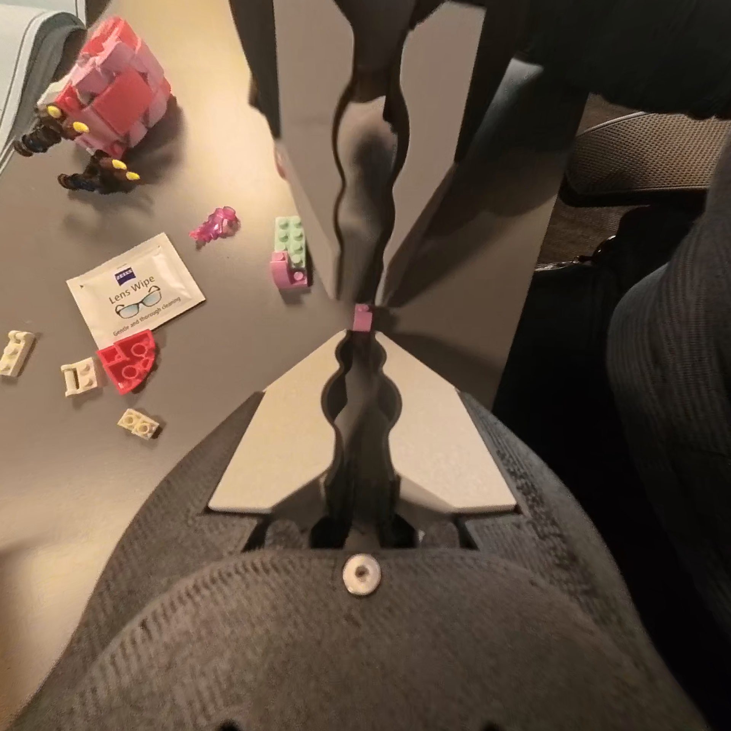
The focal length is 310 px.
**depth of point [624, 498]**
around 189 millimeters

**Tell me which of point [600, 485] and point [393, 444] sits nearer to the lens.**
point [393, 444]

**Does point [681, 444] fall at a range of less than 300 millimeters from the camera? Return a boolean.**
true

